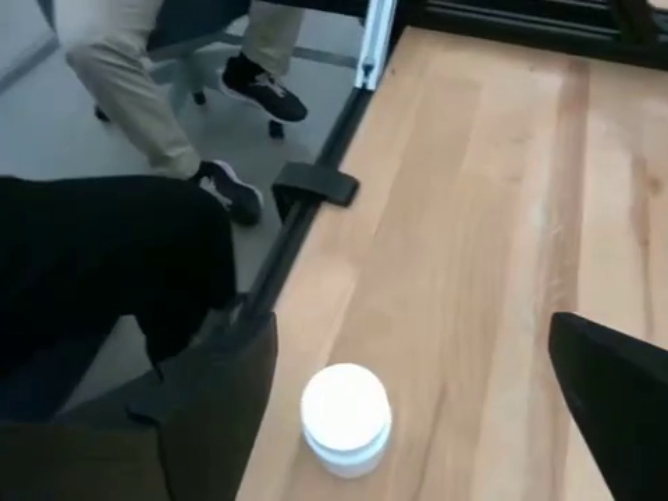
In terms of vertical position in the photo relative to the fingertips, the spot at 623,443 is further down.
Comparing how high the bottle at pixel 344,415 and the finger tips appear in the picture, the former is lower.
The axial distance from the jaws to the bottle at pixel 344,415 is 0.05 m.
